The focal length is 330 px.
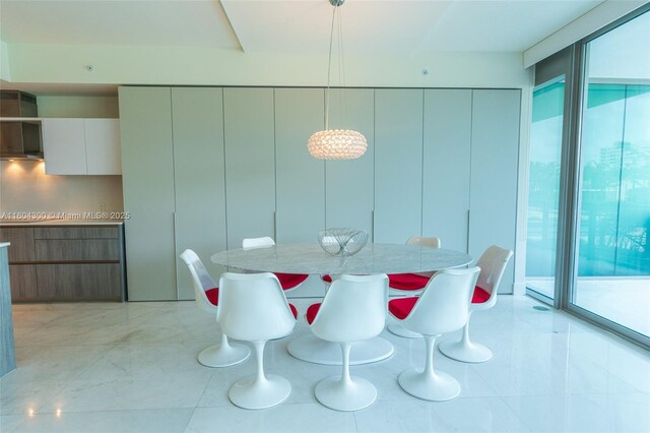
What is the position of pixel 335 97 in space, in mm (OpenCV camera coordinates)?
(120, -1337, 3672)

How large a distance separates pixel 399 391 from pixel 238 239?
238 centimetres

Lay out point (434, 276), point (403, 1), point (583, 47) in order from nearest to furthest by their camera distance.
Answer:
point (434, 276) → point (403, 1) → point (583, 47)

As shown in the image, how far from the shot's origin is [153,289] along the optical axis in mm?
3727

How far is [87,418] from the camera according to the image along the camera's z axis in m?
1.81

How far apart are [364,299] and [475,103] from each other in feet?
10.1

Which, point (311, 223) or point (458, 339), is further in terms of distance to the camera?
point (311, 223)

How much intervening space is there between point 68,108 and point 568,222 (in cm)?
583

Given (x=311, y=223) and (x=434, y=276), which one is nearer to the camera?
(x=434, y=276)

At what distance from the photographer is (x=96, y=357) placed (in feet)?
8.13

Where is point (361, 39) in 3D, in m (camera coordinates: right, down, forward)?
(0.36, -1.77, 3.28)

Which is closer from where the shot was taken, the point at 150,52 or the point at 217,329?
the point at 217,329

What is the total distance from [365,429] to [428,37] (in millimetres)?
3463

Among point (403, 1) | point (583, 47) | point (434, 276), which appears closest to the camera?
point (434, 276)

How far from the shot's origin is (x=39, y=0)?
266 cm

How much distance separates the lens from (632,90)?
275cm

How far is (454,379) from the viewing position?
212 cm

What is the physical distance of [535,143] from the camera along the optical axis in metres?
3.88

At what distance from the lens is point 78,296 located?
365cm

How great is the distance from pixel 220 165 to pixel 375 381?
2693 mm

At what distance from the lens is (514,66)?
3.76 metres

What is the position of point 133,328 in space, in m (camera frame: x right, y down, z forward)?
(-1.75, 1.03, 3.00)

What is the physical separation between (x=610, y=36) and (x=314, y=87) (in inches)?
109
